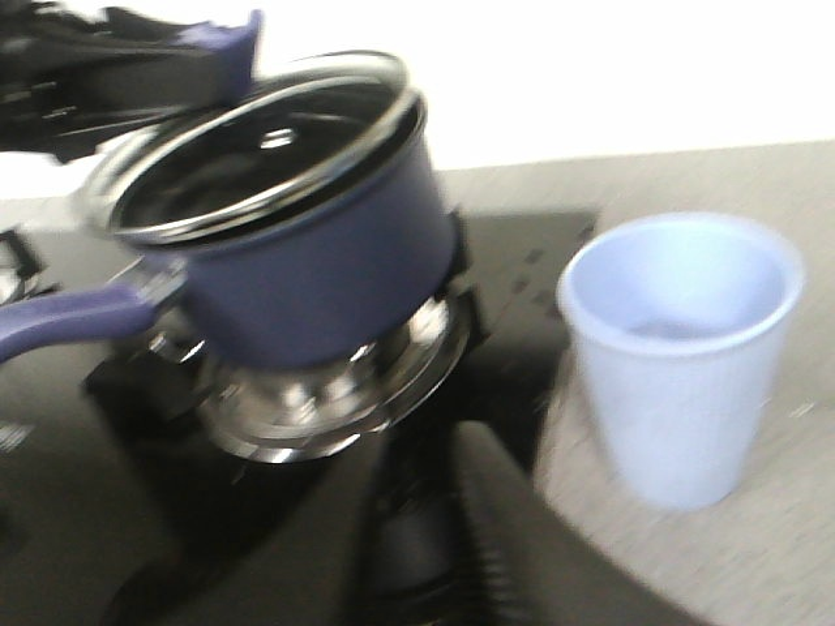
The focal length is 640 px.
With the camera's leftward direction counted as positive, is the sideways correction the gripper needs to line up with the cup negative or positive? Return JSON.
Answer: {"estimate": "negative"}
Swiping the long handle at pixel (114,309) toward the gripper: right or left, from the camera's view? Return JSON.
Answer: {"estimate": "right"}
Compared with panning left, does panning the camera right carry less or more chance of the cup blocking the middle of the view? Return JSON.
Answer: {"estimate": "more"}
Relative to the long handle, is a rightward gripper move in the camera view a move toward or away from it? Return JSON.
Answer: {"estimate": "away from"}
